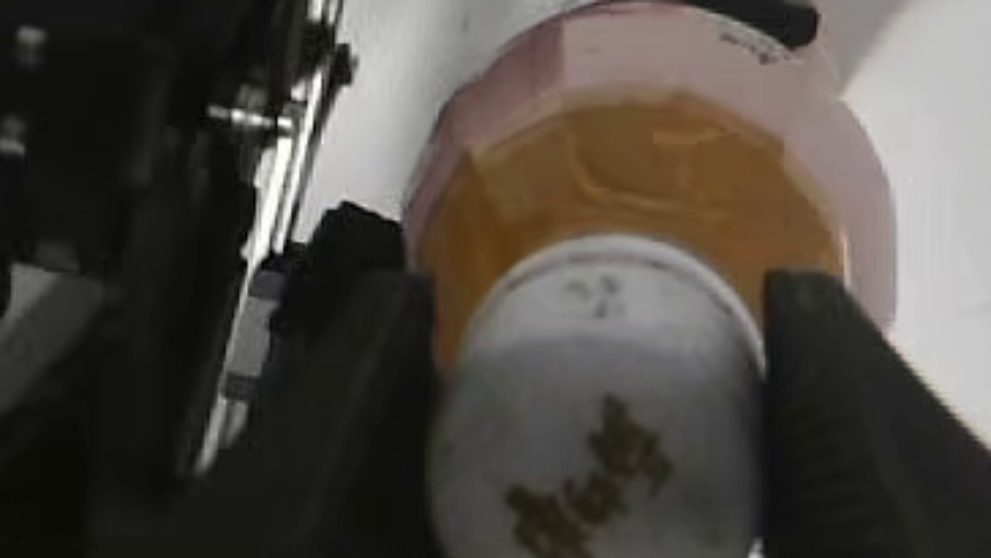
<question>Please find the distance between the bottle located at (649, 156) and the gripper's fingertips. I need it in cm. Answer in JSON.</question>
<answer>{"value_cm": 2.8}</answer>
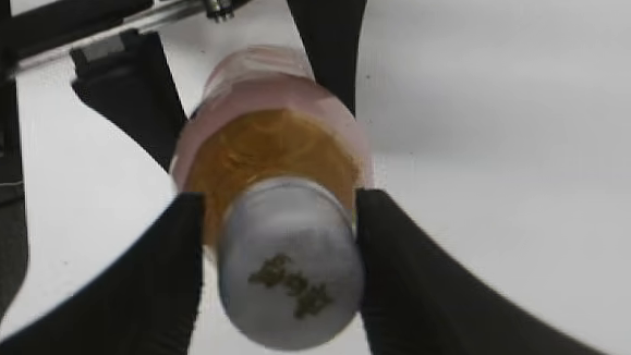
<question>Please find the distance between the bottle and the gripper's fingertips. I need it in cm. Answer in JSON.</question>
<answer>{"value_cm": 2.0}</answer>
